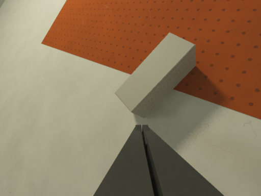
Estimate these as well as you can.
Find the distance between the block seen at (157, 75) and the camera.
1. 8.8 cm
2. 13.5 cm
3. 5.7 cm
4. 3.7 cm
2
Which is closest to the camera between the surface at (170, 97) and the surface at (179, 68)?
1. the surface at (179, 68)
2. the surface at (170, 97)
1
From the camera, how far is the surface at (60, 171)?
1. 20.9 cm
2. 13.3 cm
1
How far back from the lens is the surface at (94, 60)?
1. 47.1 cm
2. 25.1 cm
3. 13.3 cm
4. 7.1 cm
2
